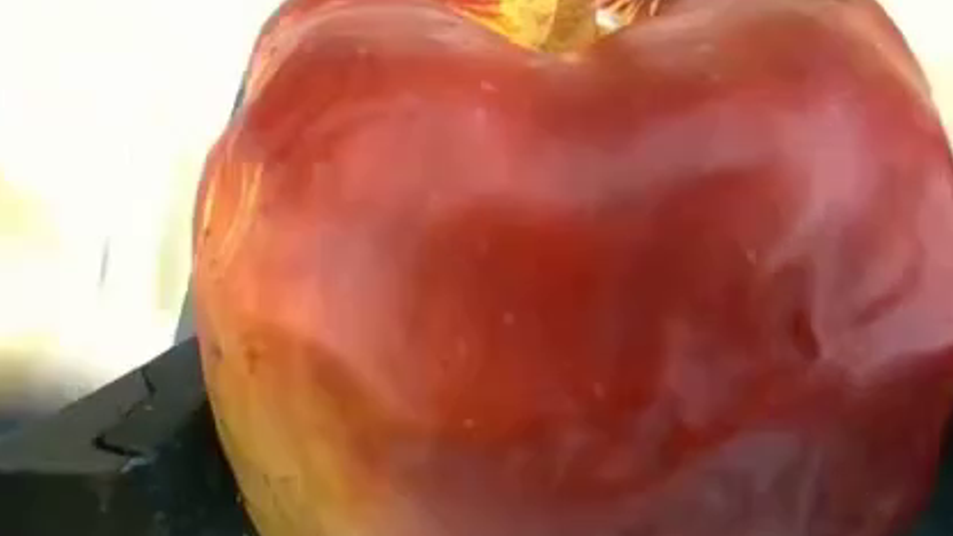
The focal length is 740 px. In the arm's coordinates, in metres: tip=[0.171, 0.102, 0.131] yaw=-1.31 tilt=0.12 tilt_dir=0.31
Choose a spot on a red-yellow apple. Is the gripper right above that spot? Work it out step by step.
Red-yellow apple: pixel (583, 264)
Spot straight below the gripper: (565, 303)
Error right in the image: about -0.002 m
Error up in the image: about 0.022 m
Image right, in the arm's axes = (cos(yaw), sin(yaw)) = (cos(-1.31), sin(-1.31)) = (0.258, -0.966)
Image up, in the arm's axes = (-sin(yaw), cos(yaw)) = (0.966, 0.258)
Move = error right * image right + error up * image up = -0.002 * (0.258, -0.966) + 0.022 * (0.966, 0.258) = (0.021, 0.008) m
Goal = tip + move = (0.171, 0.102) + (0.021, 0.008) = (0.192, 0.110) m
Distance to move = sqrt(0.021^2 + 0.008^2) = 0.022 m
Lined up (within 0.02 m)? 0.022 >= 0.02, so no
